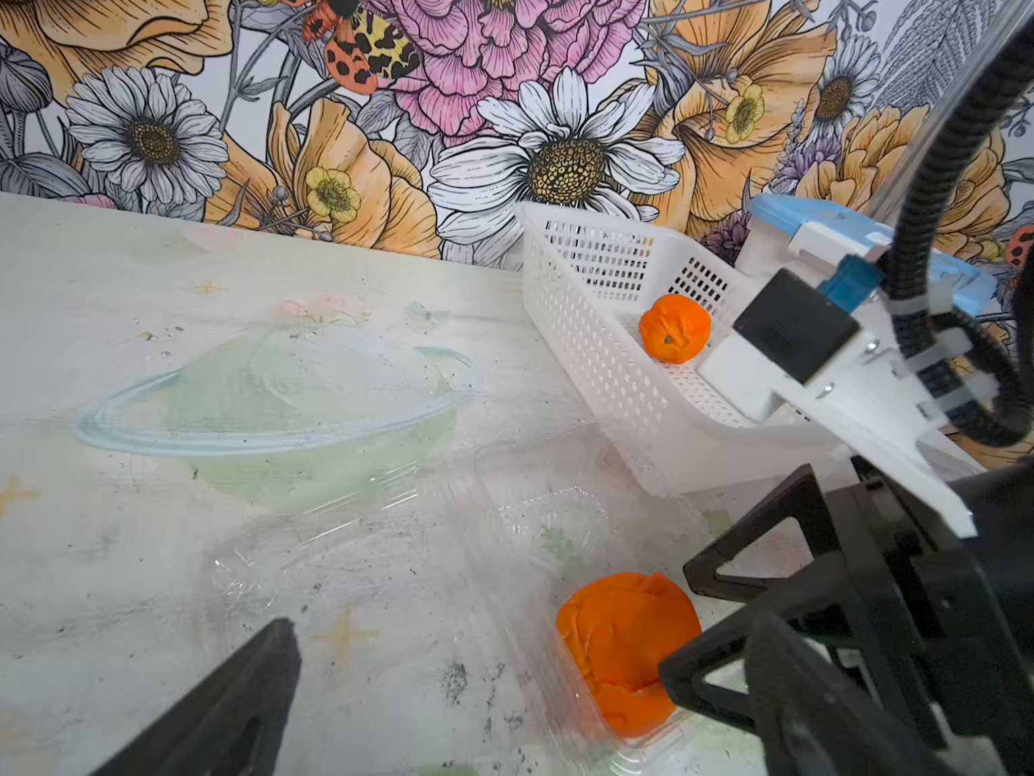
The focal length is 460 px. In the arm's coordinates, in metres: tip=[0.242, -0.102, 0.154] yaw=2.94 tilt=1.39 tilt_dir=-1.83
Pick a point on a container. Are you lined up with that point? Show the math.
Container: at (546, 530)
Where the gripper would land if it went straight down: below the image
Error right in the image ≈ 0.056 m
Error up in the image ≈ 0.139 m
Image right, in the arm's axes = (cos(yaw), sin(yaw)) = (cos(2.94), sin(2.94)) = (-0.980, 0.200)
Image up, in the arm's axes = (-sin(yaw), cos(yaw)) = (-0.200, -0.980)
Move = error right × image right + error up × image up = 0.056 × (-0.980, 0.200) + 0.139 × (-0.200, -0.980) = (-0.083, -0.125) m
New position = tip + move = (0.242, -0.102) + (-0.083, -0.125) = (0.159, -0.227) m
Length of the move = √((-0.083)² + (-0.125)²) = 0.150 m
Lined up (within 0.02 m)? 0.150 ≥ 0.02, so no
